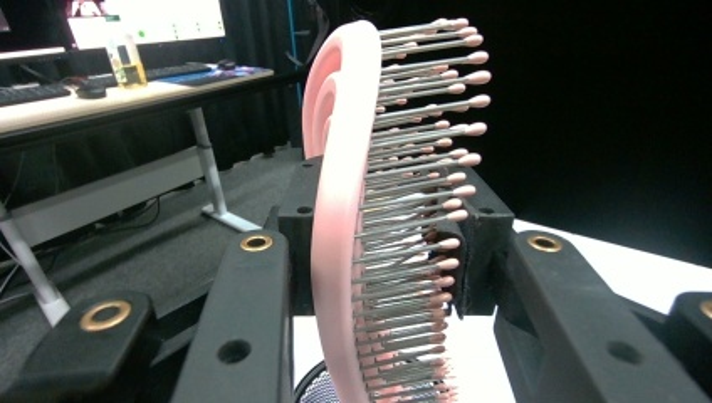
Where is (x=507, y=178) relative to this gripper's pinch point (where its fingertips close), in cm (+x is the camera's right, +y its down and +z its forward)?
(40.7, -6.6, 87.3)

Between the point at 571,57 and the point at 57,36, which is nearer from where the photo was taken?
the point at 571,57

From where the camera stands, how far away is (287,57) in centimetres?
220.8

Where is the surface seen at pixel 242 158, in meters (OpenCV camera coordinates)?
(-0.734, -0.276, 2.395)

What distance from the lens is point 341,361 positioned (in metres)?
0.08

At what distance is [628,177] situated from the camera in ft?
2.62

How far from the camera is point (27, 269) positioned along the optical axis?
1247 mm

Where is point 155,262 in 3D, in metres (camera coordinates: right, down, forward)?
(-0.860, 0.269, 1.566)

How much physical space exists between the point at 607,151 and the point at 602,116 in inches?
3.16

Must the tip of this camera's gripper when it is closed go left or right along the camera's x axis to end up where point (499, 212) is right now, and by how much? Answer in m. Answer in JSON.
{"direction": "right", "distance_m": 0.024}

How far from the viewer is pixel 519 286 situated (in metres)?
0.07

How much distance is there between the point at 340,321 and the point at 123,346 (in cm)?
4.0

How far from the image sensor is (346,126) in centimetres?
7.8

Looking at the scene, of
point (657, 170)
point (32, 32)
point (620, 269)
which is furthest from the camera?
point (32, 32)

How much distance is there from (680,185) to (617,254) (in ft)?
1.57

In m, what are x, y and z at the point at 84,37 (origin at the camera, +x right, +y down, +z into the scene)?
(-0.919, -0.556, 1.230)

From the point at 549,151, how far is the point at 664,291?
0.57 m

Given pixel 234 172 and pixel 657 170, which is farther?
pixel 234 172

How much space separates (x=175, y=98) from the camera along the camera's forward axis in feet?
3.28

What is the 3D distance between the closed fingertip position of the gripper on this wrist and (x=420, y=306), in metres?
0.03

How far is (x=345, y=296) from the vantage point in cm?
7.7

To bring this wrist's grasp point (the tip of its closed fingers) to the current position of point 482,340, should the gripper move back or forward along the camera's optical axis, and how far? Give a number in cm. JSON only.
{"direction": "forward", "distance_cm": 22.7}

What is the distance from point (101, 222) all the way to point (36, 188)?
38.7cm

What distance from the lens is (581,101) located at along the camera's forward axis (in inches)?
31.88

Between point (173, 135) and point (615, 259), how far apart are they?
1954mm

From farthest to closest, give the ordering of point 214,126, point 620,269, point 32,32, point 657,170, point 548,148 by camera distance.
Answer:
1. point 214,126
2. point 32,32
3. point 548,148
4. point 657,170
5. point 620,269

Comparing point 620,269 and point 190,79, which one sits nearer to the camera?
point 620,269
